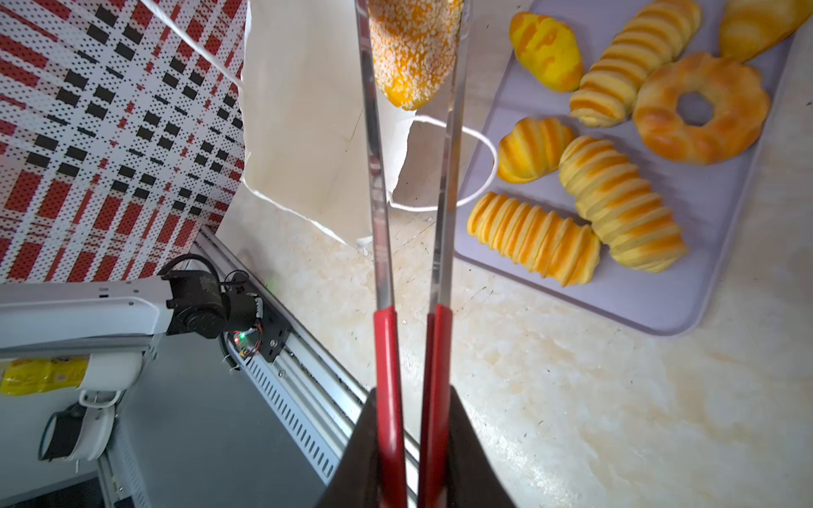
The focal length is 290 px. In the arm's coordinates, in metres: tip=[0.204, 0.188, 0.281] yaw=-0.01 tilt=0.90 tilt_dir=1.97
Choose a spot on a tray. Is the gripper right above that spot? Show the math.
Tray: pixel (659, 304)
Spot straight below the gripper: (516, 368)
Offset right in the picture ≈ 0.139 m
Offset up in the picture ≈ 0.057 m
Picture right, in the arm's axes = (cos(yaw), sin(yaw)) = (cos(-0.01), sin(-0.01)) = (1.000, -0.010)
Picture up, in the arm's axes = (-sin(yaw), cos(yaw)) = (0.010, 1.000)
Move = offset right × picture right + offset up × picture up = 0.139 × (1.000, -0.010) + 0.057 × (0.010, 1.000) = (0.140, 0.056) m
New position = tip + move = (0.204, 0.188) + (0.140, 0.056) = (0.344, 0.244) m
Length of the move = √(0.140² + 0.056²) = 0.151 m
Lined up (within 0.02 m)? 0.151 ≥ 0.02, so no
